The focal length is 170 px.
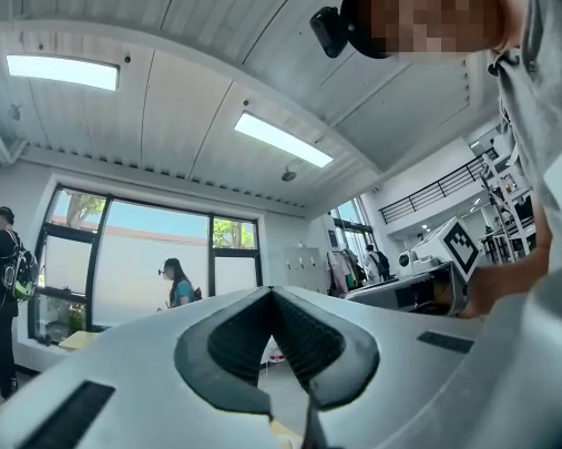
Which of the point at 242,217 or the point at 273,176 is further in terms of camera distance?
the point at 242,217

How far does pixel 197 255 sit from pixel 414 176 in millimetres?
8693

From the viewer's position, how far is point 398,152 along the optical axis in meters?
2.347

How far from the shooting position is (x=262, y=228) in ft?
10.405

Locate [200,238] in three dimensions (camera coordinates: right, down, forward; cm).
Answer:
(-136.0, 26.6, 264.1)

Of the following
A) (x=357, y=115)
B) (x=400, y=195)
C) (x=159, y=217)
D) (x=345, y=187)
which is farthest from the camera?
(x=400, y=195)

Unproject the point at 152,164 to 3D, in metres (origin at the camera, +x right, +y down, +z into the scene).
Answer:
(-1.793, -0.806, 1.848)

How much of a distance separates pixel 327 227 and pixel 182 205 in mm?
3502

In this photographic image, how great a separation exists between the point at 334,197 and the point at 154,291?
11.555 ft

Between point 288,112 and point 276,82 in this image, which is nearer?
point 276,82

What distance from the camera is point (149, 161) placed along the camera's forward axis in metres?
1.777

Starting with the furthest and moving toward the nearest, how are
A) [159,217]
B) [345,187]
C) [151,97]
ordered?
[345,187] > [159,217] > [151,97]

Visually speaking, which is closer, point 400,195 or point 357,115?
point 357,115

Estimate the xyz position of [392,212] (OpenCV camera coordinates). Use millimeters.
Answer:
(5399, -482, 7332)

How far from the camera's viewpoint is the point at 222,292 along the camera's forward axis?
2.528m

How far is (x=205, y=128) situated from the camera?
1.531 metres

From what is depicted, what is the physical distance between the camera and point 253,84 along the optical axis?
3.377 ft

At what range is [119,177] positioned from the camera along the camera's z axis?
64.86 inches

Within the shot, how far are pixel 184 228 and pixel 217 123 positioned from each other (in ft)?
5.908

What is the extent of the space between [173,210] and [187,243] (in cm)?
61.2

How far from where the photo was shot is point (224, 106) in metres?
1.345

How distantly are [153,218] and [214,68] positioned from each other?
233.8 centimetres

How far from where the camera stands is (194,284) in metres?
2.362
